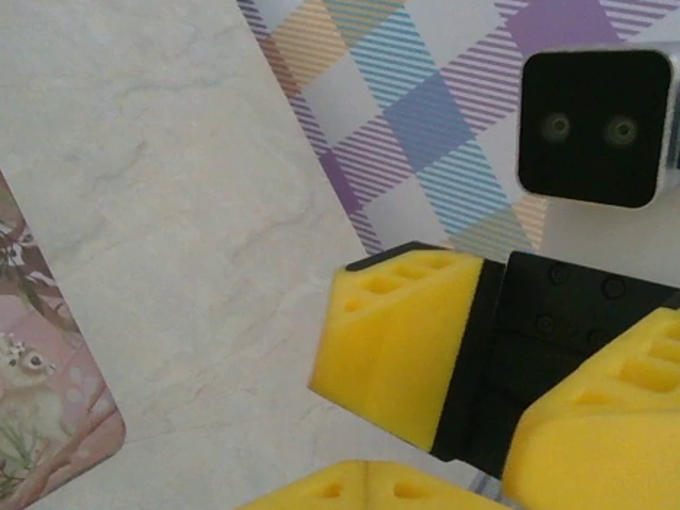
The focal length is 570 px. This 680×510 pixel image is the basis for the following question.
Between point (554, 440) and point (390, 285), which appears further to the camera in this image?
point (390, 285)

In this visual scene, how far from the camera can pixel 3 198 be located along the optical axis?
30.2cm

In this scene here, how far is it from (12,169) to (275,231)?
0.244 m

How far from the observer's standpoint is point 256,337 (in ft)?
1.651

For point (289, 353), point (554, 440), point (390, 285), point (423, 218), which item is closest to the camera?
point (554, 440)

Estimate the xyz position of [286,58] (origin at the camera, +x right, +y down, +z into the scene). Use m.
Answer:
(-0.070, -0.261, 0.772)

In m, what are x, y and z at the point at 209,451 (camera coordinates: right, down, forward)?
(-0.096, 0.145, 0.420)

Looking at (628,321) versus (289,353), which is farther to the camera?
(289,353)

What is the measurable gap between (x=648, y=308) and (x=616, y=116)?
0.169ft

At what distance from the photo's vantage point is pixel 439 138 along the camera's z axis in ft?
2.230

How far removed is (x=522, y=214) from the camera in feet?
2.113

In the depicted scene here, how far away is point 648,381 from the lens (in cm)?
10.0

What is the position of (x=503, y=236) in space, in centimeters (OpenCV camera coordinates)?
(19.2, -2.2, 66.2)

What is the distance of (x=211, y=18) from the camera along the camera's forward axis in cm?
66.3

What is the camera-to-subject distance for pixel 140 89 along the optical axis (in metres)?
0.532

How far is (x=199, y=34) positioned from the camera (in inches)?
24.92

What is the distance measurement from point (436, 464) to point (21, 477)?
45.3 centimetres

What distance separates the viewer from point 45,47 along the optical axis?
0.473 metres

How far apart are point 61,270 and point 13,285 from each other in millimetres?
119

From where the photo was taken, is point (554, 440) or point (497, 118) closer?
point (554, 440)

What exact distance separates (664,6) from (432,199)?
12.09 inches

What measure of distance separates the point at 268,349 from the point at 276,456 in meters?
0.094

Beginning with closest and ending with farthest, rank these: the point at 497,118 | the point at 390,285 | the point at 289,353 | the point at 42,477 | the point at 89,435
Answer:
the point at 390,285, the point at 42,477, the point at 89,435, the point at 289,353, the point at 497,118
